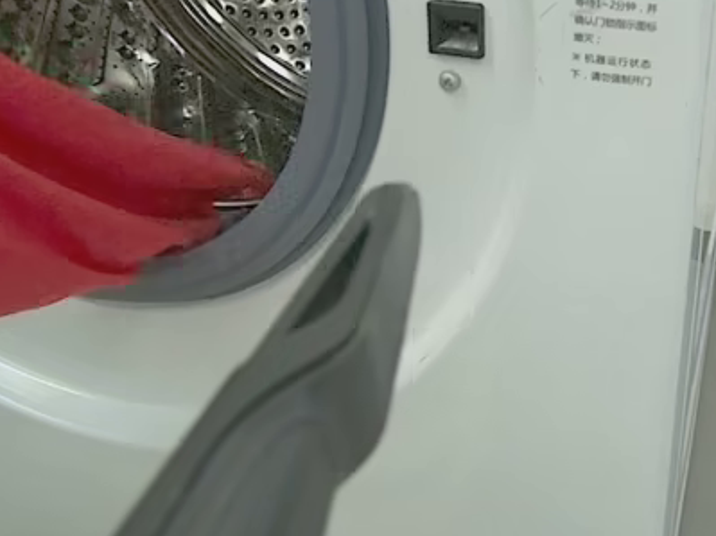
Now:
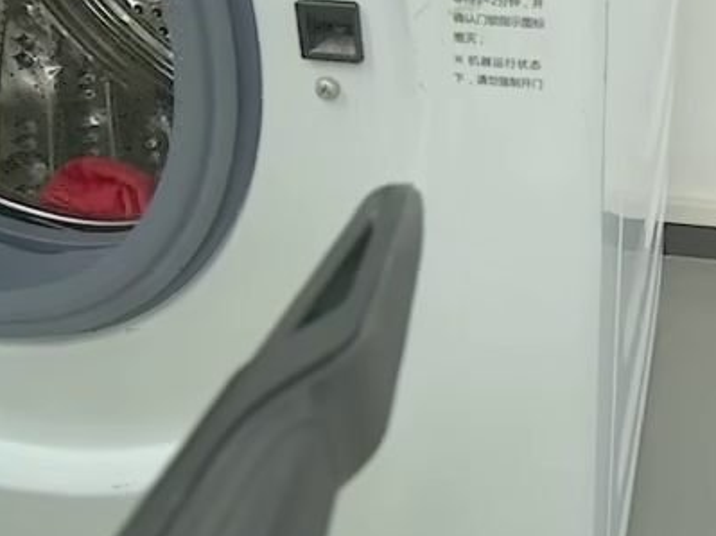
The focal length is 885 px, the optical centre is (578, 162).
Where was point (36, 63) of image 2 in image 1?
[136, 57]
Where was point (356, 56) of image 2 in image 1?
[478, 52]
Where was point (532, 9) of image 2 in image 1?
[646, 14]
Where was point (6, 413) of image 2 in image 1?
[120, 374]
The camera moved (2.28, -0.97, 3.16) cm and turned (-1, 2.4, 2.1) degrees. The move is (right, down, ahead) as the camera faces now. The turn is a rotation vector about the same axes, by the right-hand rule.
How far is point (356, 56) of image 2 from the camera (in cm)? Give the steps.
Match in image 1: (478, 52)
Lens distortion: small
With the camera's turn undone = (478, 52) rotated by (1, -2.4, -2.1) degrees = (436, 40)
Disparity in x = 436 - 356 = 80 px
Pixels from centre = 436 - 578 = -142 px
Depth = (focal length * move right - pixels from centre * move ahead) / disparity = (885 * 2.28 - (-142) * 3.16) / 80 = (2017.8 - (-448.72)) / 80 = 2466.52 / 80 = 30.8 cm
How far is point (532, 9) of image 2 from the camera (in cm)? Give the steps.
Match in image 1: (646, 14)
Lens distortion: small
With the camera's turn undone = (646, 14) rotated by (1, -2.4, -2.1) degrees = (603, -3)
Disparity in x = 603 - 532 = 71 px
Pixels from centre = 603 - 578 = 25 px
Depth = (focal length * move right - pixels from centre * move ahead) / disparity = (885 * 2.28 - 25 * 3.16) / 71 = (2017.8 - 79) / 71 = 1938.8 / 71 = 27.3 cm
